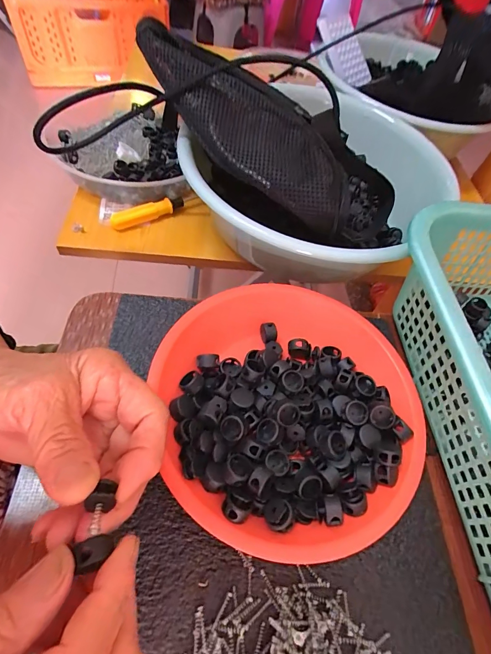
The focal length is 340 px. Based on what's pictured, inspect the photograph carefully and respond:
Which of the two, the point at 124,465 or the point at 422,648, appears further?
the point at 422,648

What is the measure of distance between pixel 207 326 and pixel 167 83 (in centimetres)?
24.6

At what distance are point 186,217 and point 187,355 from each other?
0.236 meters

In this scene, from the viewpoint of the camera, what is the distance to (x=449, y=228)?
0.299 metres

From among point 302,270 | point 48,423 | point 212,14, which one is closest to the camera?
point 48,423

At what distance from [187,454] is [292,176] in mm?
250

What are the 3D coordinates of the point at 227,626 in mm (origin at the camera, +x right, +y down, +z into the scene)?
(-10, 166, 191)

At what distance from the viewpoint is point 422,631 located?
20.7cm

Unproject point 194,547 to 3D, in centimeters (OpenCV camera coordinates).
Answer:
(-3.1, 13.7, 21.3)

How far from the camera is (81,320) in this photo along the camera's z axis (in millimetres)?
296

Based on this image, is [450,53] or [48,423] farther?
[450,53]

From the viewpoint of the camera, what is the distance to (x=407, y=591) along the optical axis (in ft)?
0.714

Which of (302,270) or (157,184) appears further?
(157,184)

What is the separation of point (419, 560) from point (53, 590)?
0.219m

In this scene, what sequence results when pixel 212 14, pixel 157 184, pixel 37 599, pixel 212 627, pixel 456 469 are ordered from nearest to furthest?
pixel 37 599 < pixel 212 627 < pixel 456 469 < pixel 157 184 < pixel 212 14

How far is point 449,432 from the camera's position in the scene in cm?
24.9

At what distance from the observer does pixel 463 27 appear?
0.388 m

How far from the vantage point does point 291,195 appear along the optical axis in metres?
0.316

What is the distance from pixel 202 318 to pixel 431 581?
0.779 feet

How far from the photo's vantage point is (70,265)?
2.233m

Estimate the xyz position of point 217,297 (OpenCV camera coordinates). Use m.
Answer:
(-0.024, -0.024, 0.285)

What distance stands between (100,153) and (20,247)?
2.140 m

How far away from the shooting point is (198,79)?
318mm
